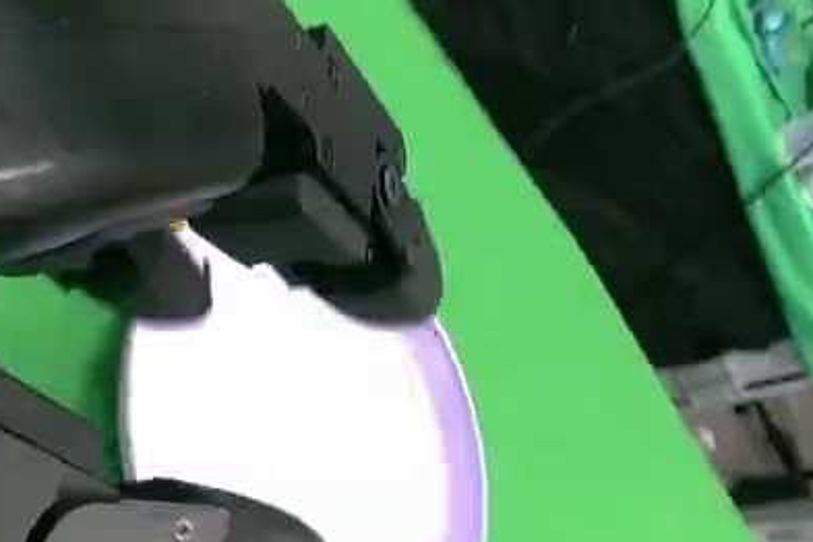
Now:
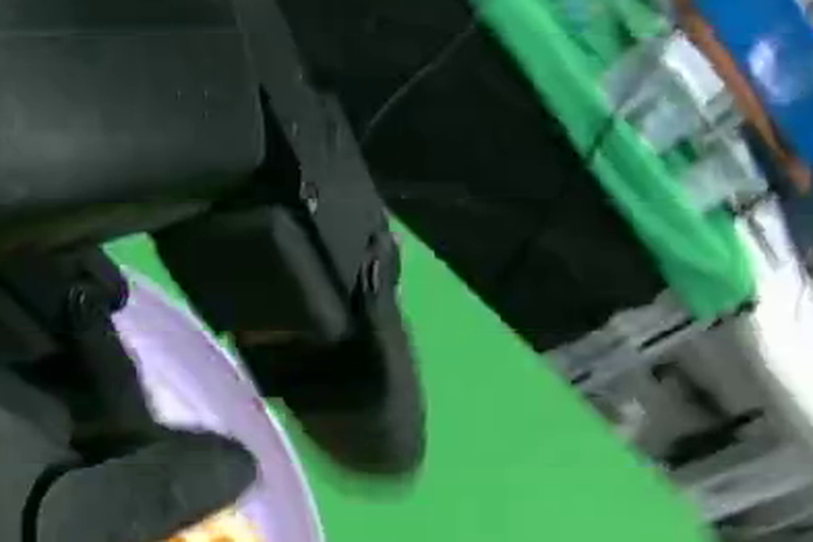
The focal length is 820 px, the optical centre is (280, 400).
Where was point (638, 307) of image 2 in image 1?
[752, 350]
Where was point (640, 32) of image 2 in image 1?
out of view
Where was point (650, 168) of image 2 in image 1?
[805, 224]
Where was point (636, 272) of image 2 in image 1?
[761, 317]
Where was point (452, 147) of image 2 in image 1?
[620, 163]
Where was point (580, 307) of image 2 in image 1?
[698, 338]
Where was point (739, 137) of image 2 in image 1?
out of view
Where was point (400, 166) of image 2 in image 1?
[566, 169]
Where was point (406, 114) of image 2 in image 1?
[586, 123]
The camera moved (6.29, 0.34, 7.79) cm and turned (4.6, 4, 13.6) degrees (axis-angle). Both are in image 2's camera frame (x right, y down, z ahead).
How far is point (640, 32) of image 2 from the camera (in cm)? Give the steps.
In image 1: out of view, so can't triangulate
Estimated depth ~ 104.9 cm
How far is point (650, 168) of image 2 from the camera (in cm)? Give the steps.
In image 1: (805, 224)
Lens distortion: too large to triangulate
Estimated depth ~ 77.8 cm
